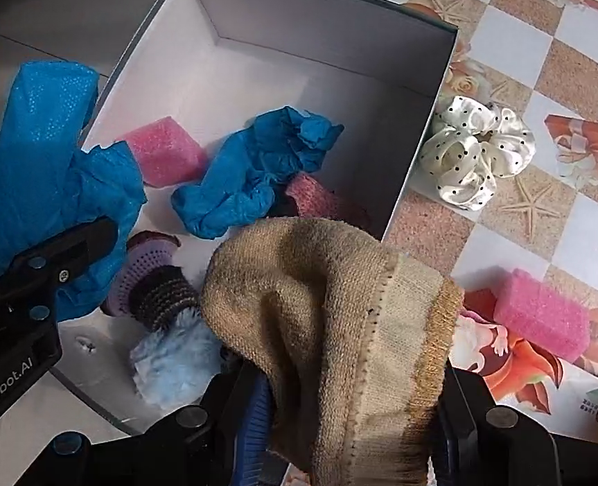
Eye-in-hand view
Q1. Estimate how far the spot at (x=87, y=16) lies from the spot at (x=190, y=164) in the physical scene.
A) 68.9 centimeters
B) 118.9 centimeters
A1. B)

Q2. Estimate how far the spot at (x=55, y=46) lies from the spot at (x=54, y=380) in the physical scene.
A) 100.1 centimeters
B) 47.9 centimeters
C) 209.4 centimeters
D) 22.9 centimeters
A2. A)

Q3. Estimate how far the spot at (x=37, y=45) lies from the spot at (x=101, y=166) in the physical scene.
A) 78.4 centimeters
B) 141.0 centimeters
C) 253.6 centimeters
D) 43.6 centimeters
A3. B)

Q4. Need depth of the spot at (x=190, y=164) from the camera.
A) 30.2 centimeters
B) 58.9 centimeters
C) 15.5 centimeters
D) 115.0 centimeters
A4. A)

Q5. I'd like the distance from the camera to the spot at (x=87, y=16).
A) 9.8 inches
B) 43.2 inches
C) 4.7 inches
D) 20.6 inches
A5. B)

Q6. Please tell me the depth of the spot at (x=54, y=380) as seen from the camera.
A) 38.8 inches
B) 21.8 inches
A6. A)

